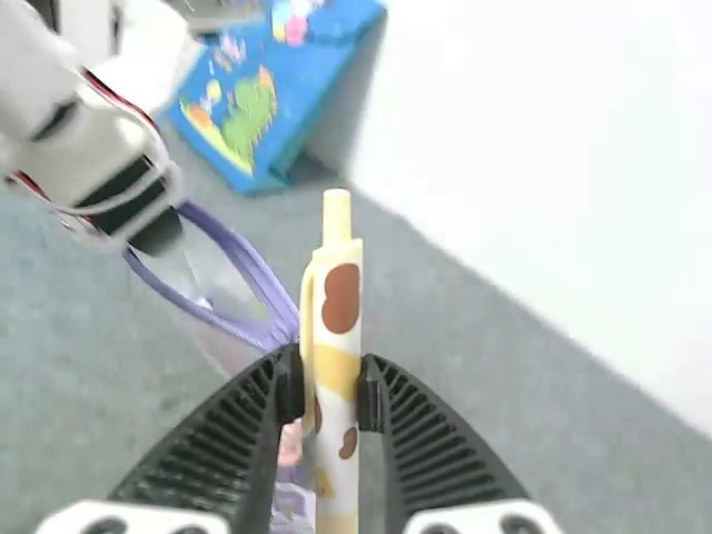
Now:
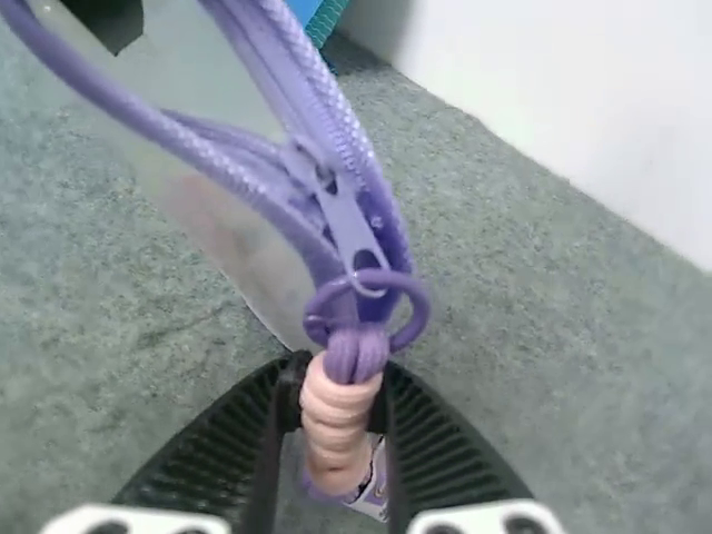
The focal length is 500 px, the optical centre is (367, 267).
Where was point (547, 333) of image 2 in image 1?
[447, 386]
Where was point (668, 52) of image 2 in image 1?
[528, 183]
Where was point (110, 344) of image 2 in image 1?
[138, 407]
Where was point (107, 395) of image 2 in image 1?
[139, 442]
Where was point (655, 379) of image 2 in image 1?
[522, 418]
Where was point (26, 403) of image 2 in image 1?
[85, 450]
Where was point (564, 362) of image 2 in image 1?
[457, 407]
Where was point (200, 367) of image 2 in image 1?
hidden
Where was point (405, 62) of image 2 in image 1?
[351, 172]
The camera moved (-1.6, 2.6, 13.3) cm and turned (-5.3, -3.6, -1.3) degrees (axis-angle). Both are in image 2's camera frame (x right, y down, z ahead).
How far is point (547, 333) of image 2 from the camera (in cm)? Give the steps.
In image 1: (447, 386)
Lens distortion: small
Corrected for the turn = (447, 386) rotated by (5.3, 3.6, 1.3) degrees = (476, 341)
Shift in x = 476 − 547 = -71 px
Pixels from centre = 476 − 367 = 109 px
Depth = (focal length × move right − pixels from centre × move ahead) ÷ shift = (500 × (-1.6) − 109 × 13.3) ÷ (-71) = (-800 − 1449.7) ÷ (-71) = -2249.7 ÷ (-71) = 31.7 cm
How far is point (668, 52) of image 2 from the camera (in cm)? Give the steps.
In image 1: (528, 183)
Lens distortion: small
Corrected for the turn = (528, 183) rotated by (5.3, 3.6, 1.3) degrees = (570, 136)
Shift in x = 570 − 668 = -98 px
Pixels from centre = 570 − 367 = 203 px
Depth = (focal length × move right − pixels from centre × move ahead) ÷ shift = (500 × (-1.6) − 203 × 13.3) ÷ (-98) = (-800 − 2699.9) ÷ (-98) = -3499.9 ÷ (-98) = 35.7 cm
